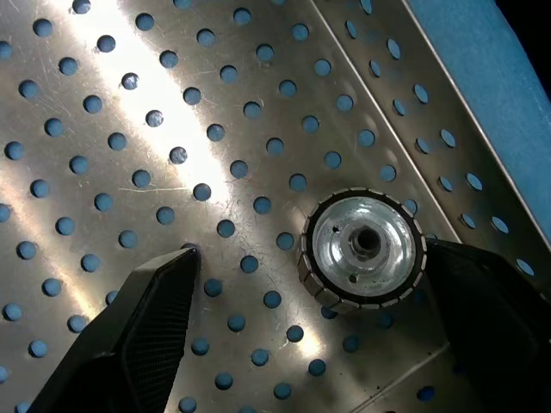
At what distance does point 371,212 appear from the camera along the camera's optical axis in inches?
3.82

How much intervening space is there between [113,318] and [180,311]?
0.082 ft

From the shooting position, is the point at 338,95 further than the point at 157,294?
Yes

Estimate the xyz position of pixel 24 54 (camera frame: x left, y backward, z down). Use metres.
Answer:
(0.085, -0.113, -0.052)

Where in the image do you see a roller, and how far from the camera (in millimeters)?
[362, 249], 95 millimeters

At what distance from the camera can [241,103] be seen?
0.382ft

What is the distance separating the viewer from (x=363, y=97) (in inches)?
4.67

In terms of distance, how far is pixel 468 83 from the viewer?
0.120 m

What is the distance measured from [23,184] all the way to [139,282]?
6.9cm

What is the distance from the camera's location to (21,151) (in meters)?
0.112

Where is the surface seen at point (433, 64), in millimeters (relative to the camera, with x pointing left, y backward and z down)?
(-54, -115, -49)

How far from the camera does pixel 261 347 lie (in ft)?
0.366

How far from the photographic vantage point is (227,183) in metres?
0.114

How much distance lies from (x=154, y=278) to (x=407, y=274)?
0.066 m

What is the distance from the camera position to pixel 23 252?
0.110 metres

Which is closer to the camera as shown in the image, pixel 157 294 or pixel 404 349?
pixel 157 294
